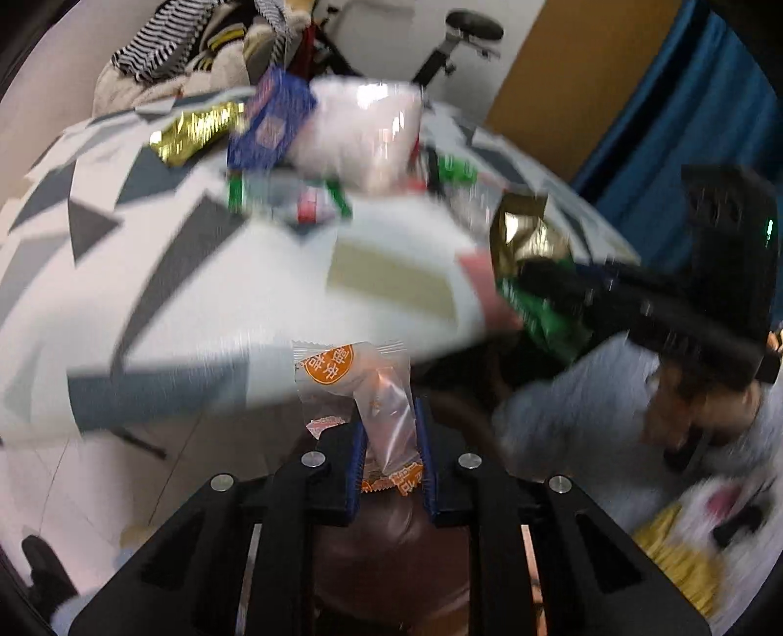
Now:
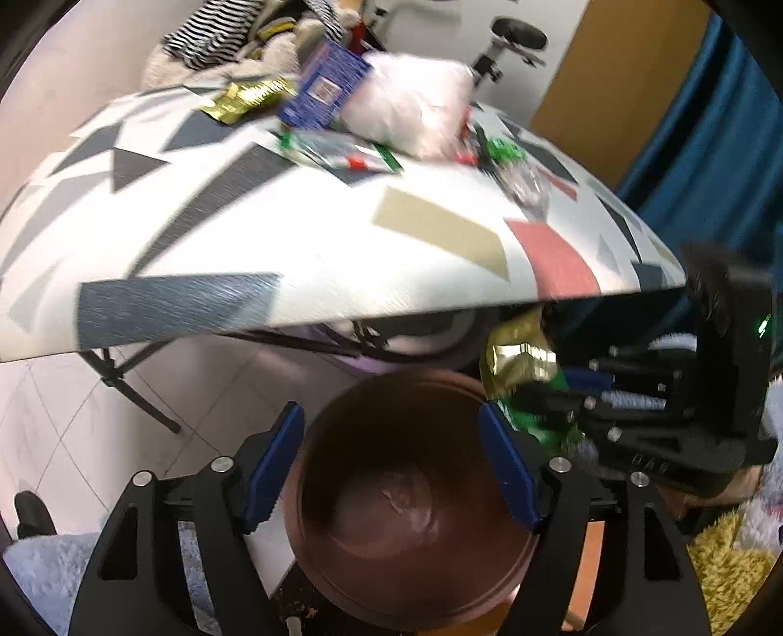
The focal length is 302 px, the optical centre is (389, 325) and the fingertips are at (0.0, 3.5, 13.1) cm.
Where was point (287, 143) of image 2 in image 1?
[237, 195]
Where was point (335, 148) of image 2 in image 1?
[284, 197]
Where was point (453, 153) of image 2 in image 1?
[403, 183]
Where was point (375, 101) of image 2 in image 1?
[322, 139]
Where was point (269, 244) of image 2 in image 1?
[232, 320]
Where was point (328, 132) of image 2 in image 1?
[276, 174]
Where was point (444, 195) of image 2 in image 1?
[394, 237]
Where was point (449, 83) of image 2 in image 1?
[396, 114]
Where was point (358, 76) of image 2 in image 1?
[304, 114]
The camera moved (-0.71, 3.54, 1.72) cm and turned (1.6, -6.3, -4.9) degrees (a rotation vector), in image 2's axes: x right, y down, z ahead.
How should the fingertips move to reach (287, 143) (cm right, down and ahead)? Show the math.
Match in image 1: (237, 195)
Lens distortion: too large to triangulate
Estimated depth ≈ 17.8 cm
Right of the camera ≈ -7.3 cm
Down from the camera ≈ -13.0 cm
Offset = (right, down, depth) − fingertips = (-7.3, -13.0, 17.8) − (0.0, 3.5, 13.1) = (-7.3, -16.5, 4.7) cm
Between the fingers? no
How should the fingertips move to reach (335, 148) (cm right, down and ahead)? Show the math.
Match in image 1: (284, 197)
Lens distortion: too large to triangulate
Estimated depth ≈ 19.6 cm
Right of the camera ≈ -4.0 cm
Down from the camera ≈ -13.3 cm
Offset = (right, down, depth) − fingertips = (-4.0, -13.3, 19.6) − (0.0, 3.5, 13.1) = (-4.0, -16.8, 6.5) cm
Between the fingers? no
